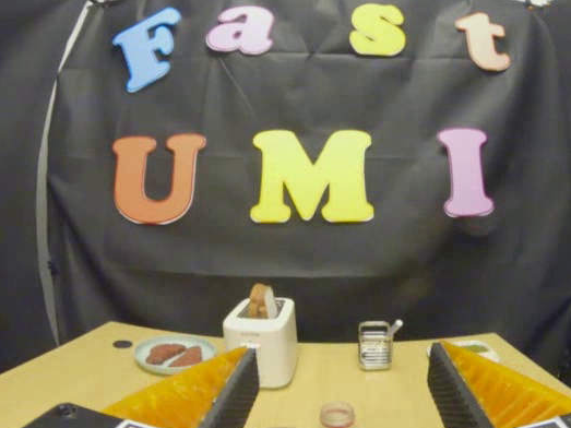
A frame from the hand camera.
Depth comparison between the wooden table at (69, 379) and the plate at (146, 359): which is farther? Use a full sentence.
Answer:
Of the two, the wooden table at (69, 379) and the plate at (146, 359), the farther is the plate.
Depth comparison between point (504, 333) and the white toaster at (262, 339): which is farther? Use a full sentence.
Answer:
Of the two, point (504, 333) and the white toaster at (262, 339), the farther is point (504, 333).
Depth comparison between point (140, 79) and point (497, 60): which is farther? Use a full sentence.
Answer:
Of the two, point (140, 79) and point (497, 60), the farther is point (140, 79).
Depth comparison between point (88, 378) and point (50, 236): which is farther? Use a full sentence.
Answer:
Of the two, point (88, 378) and point (50, 236), the farther is point (50, 236).
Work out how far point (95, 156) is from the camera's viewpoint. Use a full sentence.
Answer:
The distance from the camera to point (95, 156) is 1150 mm.
